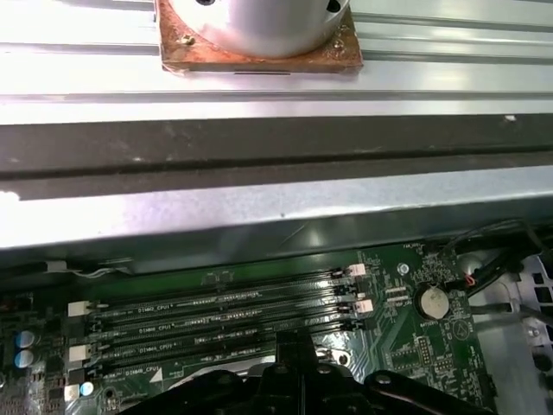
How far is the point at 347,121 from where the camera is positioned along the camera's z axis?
0.204 feet

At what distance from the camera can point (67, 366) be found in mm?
158

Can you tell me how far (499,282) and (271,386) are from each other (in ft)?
0.77

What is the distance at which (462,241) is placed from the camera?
250 millimetres

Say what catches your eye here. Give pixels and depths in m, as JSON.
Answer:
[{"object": "round silver mount", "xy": [255, 21], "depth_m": 0.232}]

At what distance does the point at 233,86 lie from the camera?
0.26 metres

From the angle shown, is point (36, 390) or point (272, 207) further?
point (36, 390)

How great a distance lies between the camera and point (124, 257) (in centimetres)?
14.9

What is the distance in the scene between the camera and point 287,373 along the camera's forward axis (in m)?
0.11

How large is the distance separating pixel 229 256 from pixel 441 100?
0.24 metres

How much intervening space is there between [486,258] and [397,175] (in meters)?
0.24

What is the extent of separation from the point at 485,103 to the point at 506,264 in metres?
0.15

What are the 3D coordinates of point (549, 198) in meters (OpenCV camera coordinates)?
(0.058, -0.003, 0.072)

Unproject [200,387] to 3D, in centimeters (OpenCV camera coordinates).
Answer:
(-2.1, 5.0, 9.7)

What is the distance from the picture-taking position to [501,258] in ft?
0.82

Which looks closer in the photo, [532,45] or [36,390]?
[36,390]

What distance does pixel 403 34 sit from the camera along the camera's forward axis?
0.30 metres

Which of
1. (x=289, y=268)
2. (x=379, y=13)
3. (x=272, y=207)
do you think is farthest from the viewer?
(x=379, y=13)
